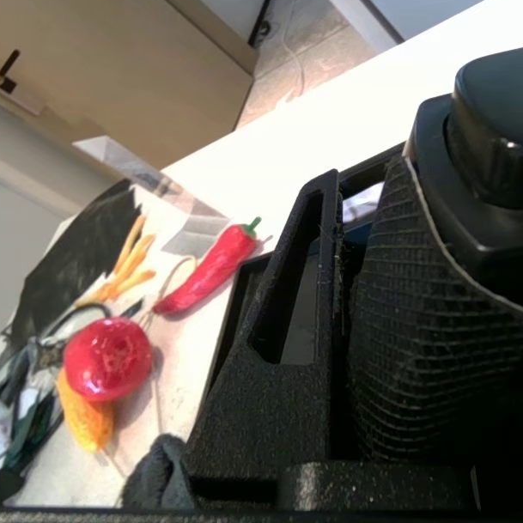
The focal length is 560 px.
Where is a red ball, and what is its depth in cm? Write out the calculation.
Location: (109, 354)
Edges: (64, 369), (151, 349)
Apparent size = sqrt((151 - 64)^2 + (369 - 349)^2) = 89 px
Physical size: about 8.0 cm
Distance from the camera = focal length * physical size / apparent size = 560 * 8.0 / 89 = 50.3 cm
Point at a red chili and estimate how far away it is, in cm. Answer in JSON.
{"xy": [235, 245], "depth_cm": 53.2}
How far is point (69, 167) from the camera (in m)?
2.32
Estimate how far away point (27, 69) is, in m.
2.17
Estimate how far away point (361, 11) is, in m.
1.93
